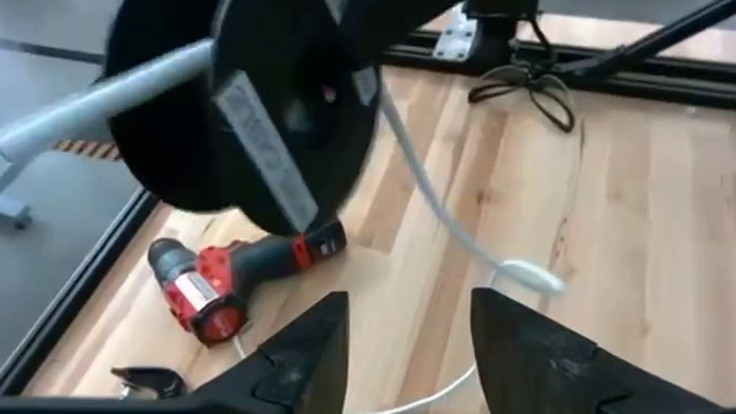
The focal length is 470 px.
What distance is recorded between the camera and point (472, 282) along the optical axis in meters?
0.501

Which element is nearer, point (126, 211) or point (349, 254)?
point (349, 254)

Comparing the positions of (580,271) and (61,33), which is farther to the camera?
(61,33)

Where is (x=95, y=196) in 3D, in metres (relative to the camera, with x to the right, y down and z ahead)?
(-1.083, -0.040, 1.838)

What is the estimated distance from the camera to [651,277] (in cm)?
48.3

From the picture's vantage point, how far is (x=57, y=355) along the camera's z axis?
0.491 meters

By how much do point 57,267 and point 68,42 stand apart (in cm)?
160.6

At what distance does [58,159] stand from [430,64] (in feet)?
6.308

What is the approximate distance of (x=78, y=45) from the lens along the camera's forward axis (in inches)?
101.87

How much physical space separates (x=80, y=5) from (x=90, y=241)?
6.397ft

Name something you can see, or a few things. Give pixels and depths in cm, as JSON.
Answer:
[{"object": "black spool", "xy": [264, 95], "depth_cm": 10.1}]

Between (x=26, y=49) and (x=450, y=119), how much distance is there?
2.914 metres

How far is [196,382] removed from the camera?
45.9cm

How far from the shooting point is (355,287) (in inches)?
20.05

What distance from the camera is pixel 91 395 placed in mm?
460

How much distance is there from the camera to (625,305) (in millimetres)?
468

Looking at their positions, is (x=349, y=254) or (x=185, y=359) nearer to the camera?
(x=185, y=359)

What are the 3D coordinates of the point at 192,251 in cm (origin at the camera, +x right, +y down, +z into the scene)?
(-19.7, 5.0, 52.0)
